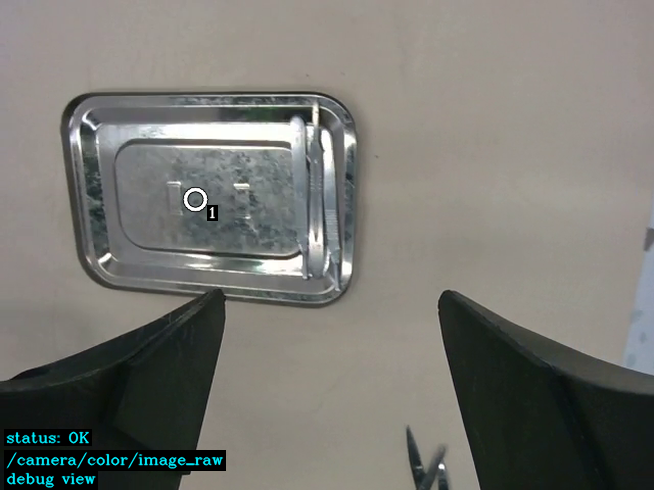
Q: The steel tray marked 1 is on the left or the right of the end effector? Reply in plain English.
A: In this image, the steel tray marked 1 sits on the gripper's left.
